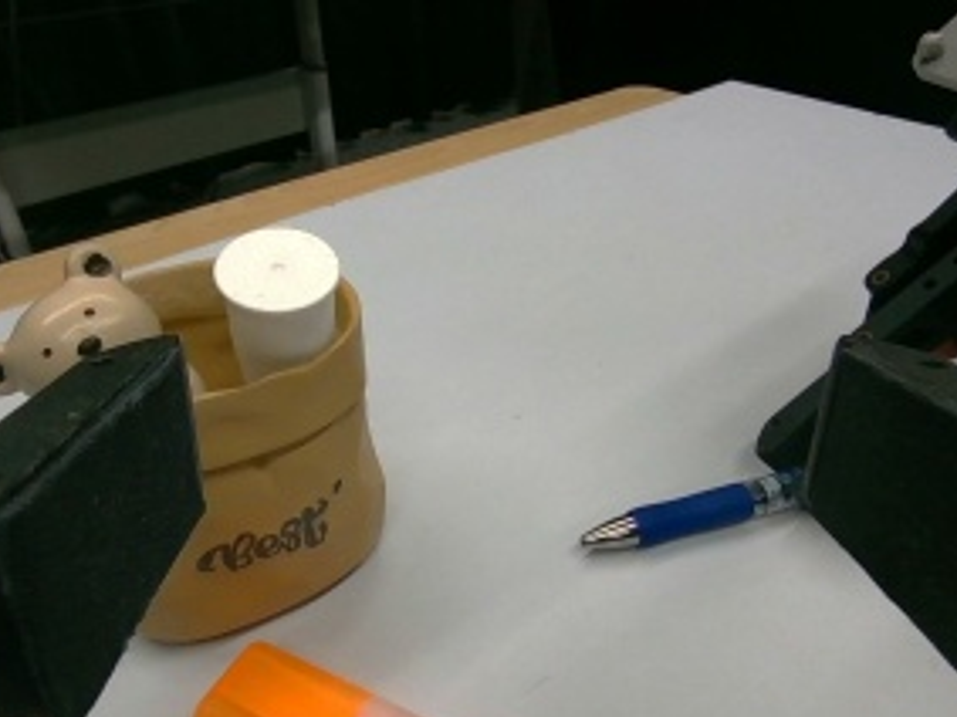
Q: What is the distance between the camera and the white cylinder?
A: 15 centimetres.
